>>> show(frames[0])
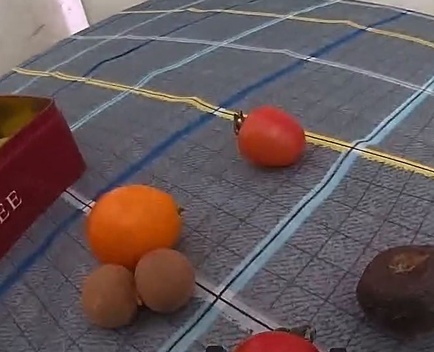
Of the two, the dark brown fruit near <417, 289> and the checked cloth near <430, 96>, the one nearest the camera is the dark brown fruit.
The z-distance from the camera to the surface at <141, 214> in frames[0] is 15.3 cm.
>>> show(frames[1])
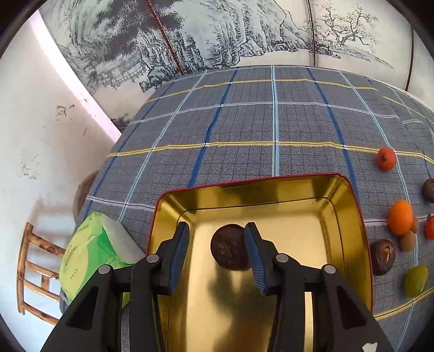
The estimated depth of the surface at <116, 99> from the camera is 61.5 cm.
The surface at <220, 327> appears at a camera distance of 11.5 cm.
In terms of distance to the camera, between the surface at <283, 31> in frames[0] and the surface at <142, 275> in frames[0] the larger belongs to the surface at <283, 31> in frames[0].
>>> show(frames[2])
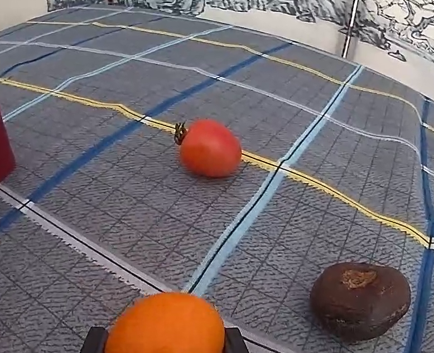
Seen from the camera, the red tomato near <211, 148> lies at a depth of 18.4 cm.
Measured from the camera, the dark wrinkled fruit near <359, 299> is 11.5 cm away.
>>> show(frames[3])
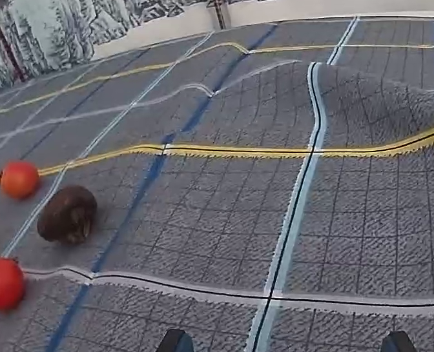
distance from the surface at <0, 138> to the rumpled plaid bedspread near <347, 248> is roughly 50.0 cm
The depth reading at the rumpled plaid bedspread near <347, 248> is 17.1 cm.
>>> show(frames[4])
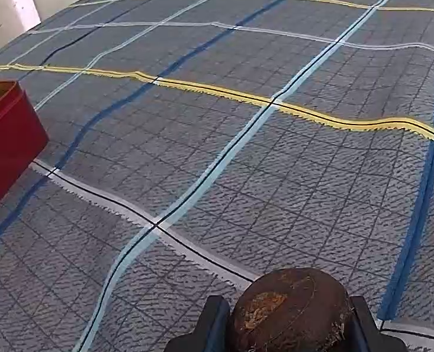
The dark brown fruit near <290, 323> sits 9.5 cm from the camera.
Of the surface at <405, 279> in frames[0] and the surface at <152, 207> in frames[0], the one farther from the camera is the surface at <152, 207> in frames[0].
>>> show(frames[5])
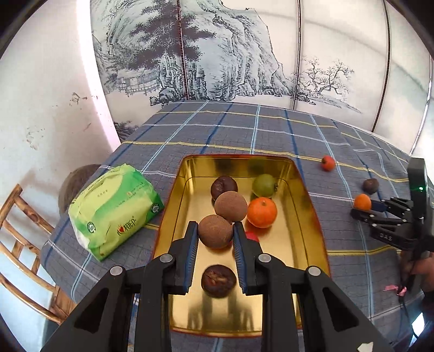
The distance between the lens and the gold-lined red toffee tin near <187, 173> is 26.7 cm.
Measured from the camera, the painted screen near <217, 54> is 53.9 cm away.
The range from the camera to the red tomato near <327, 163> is 28.3 cm.
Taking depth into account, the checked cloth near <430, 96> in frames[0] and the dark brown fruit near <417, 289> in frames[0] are 19.2 cm apart.
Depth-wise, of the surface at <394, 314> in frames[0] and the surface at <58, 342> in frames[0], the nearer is the surface at <394, 314> in frames[0].
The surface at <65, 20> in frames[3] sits 74.7 cm from the camera.
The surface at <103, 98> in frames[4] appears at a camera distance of 27.7 cm.
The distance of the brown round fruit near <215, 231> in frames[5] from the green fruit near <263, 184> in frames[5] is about 14.7 cm.
